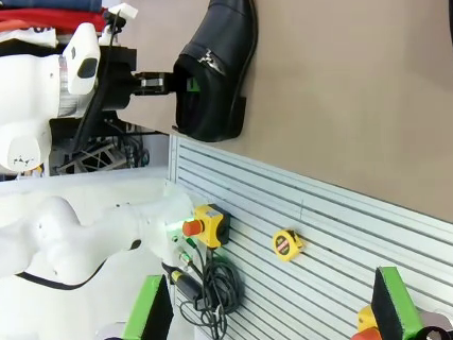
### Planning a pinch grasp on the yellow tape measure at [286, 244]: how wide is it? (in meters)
about 0.065 m

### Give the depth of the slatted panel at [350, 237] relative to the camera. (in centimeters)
about 64.1 cm

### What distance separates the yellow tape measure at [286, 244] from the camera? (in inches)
about 28.9 in

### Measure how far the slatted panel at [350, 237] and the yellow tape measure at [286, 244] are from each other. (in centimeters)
about 14.3 cm

